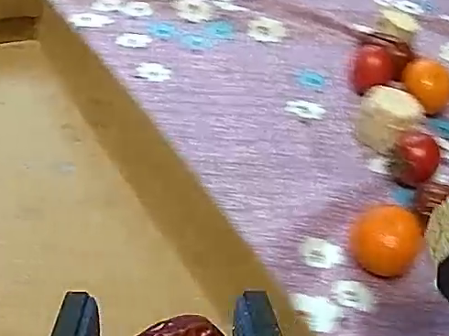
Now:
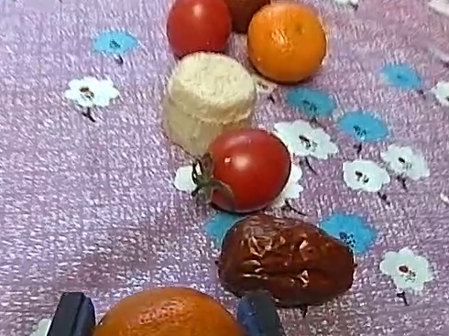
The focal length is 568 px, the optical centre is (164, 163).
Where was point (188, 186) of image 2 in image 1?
[379, 169]
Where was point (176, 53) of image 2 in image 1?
[357, 88]
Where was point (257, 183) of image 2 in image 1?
[429, 165]
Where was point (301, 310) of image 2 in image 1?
out of view
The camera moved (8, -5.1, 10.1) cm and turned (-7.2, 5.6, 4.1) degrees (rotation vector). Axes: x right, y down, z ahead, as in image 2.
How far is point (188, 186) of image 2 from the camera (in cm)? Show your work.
In image 1: (379, 169)
Lens distortion: too large to triangulate
Estimated depth ≈ 21.1 cm
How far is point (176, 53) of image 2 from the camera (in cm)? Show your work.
In image 1: (357, 88)
Lens distortion: too large to triangulate
Estimated depth ≈ 25.5 cm
